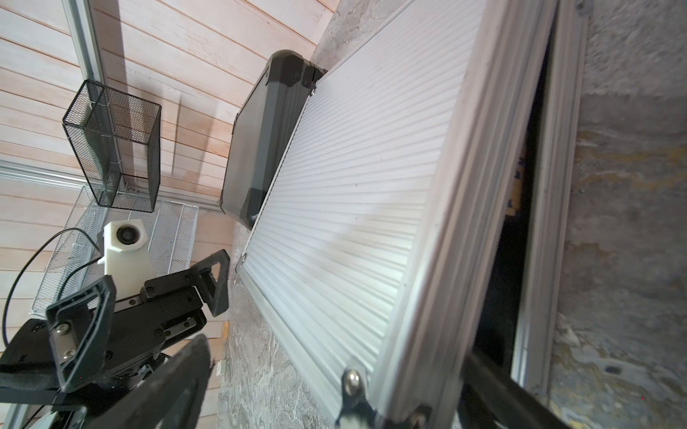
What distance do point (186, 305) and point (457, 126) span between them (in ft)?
0.993

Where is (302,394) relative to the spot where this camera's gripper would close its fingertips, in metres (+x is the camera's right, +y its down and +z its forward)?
(-0.036, 0.170, 0.216)

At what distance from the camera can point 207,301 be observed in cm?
28.6

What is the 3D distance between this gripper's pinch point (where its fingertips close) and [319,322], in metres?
0.011

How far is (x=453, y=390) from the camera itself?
77mm

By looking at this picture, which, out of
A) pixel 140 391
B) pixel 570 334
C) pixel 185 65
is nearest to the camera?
pixel 140 391

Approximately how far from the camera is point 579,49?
0.384 ft

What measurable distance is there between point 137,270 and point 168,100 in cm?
47.6

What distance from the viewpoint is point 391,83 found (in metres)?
0.124

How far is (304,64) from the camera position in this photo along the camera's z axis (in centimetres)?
29.7

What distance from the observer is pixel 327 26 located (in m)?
0.430

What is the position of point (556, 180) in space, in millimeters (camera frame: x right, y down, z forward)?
(109, -14, 115)

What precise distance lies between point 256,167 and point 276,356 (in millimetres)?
303

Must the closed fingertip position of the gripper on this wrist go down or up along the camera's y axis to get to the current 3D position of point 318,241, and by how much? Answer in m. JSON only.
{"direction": "up", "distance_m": 0.036}

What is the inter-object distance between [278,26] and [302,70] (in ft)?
0.797

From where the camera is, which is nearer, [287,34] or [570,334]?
[570,334]

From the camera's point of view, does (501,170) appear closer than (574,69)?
Yes

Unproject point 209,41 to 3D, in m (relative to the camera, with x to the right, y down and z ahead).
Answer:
(-0.239, -0.316, 0.475)

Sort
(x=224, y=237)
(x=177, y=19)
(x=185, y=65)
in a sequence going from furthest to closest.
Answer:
(x=224, y=237) → (x=185, y=65) → (x=177, y=19)

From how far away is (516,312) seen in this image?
117mm

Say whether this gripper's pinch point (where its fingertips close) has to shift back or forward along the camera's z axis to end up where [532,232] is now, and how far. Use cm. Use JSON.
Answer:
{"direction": "forward", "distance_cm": 1.9}

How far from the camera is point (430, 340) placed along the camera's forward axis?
7.4 cm

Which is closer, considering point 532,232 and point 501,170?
point 501,170

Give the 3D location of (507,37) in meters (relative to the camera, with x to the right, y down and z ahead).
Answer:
(0.061, -0.056, 0.081)

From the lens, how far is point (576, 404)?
0.351 feet

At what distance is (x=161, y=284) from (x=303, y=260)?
21.7 centimetres

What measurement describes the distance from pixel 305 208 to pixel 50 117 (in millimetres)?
792
